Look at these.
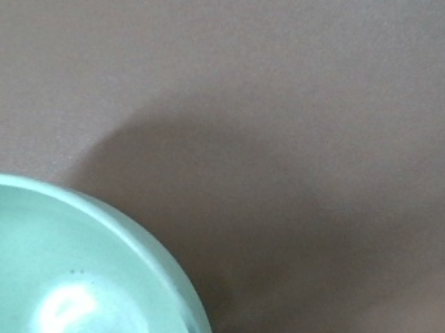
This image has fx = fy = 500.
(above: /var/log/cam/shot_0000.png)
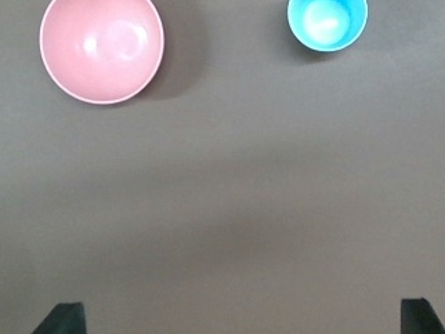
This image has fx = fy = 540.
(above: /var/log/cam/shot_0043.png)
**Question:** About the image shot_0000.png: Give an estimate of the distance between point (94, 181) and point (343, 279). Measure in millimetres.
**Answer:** 110

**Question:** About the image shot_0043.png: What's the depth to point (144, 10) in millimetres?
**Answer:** 579

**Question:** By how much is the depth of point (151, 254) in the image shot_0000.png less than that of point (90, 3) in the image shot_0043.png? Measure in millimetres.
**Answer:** 449

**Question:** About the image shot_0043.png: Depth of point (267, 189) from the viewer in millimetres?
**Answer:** 612

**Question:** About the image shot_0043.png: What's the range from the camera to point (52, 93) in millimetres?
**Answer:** 641

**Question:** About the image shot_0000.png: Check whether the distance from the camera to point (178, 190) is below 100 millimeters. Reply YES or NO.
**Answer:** NO

